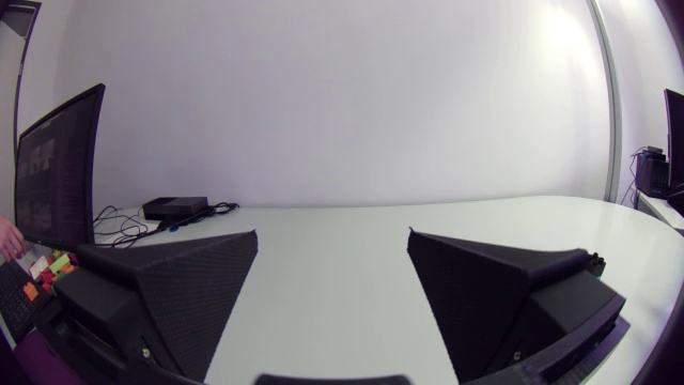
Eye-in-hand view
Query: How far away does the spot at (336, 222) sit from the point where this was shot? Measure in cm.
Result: 65.8 centimetres
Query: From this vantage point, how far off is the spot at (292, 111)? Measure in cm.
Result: 75.8 centimetres
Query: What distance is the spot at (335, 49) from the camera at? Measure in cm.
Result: 70.6 centimetres
